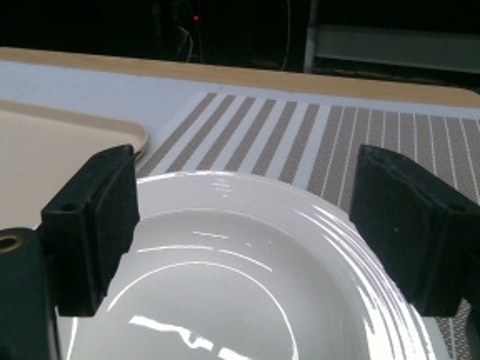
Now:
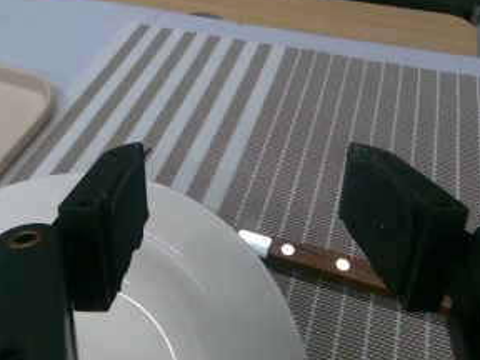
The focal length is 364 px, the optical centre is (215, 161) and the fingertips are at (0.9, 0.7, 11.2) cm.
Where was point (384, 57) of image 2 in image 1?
[413, 110]
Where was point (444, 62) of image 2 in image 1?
[463, 113]
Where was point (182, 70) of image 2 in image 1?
[249, 121]
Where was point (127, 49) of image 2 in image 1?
[201, 108]
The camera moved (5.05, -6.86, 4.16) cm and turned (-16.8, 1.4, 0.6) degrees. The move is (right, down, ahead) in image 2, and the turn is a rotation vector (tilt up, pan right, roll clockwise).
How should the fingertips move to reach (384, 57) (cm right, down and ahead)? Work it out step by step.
Match in image 1: (413, 110)
Lens distortion: small
With the camera's turn undone = (413, 110) rotated by (16.8, -1.4, -0.6) degrees = (418, -8)
Parallax in y = -8 − 57 = -65 px
Pixels from centre = -8 − 161 = -169 px
Depth = (focal length × move down − pixels from centre × move ahead) ÷ parallax = (364 × (-6.86) − (-169) × 4.16) ÷ (-65) = (-2497.04 − (-703.04)) ÷ (-65) = -1794 ÷ (-65) = 27.6 cm
Right of the camera = (x − centre x) × depth ÷ focal length = (384 − 215) × 27.6 ÷ 364 = 12.8 cm
Down from the camera = (y − centre y) × depth ÷ focal length = (57 − 161) × 27.6 ÷ 364 = -7.9 cm
Offset = (right, down, depth) − fingertips = (12.8, -7.9, 27.6) − (0.9, 0.7, 11.2) = (11.9, -8.6, 16.4) cm
Between the fingers? no
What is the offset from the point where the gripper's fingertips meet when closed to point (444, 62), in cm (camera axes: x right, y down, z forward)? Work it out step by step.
Match in image 1: (463, 113)
Lens distortion: small
With the camera's turn undone = (463, 113) rotated by (16.8, -1.4, -0.6) degrees = (470, -4)
Parallax in y = -4 − 62 = -66 px
Pixels from centre = -4 − 161 = -165 px
Depth = (focal length × move down − pixels from centre × move ahead) ÷ parallax = (364 × (-6.86) − (-165) × 4.16) ÷ (-66) = (-2497.04 − (-686.4)) ÷ (-66) = -1810.64 ÷ (-66) = 27.4 cm
Right of the camera ≈ 17.4 cm
Down from the camera ≈ -7.5 cm
Offset = (right, down, depth) − fingertips = (17.4, -7.5, 27.4) − (0.9, 0.7, 11.2) = (16.5, -8.2, 16.2) cm
Between the fingers? no
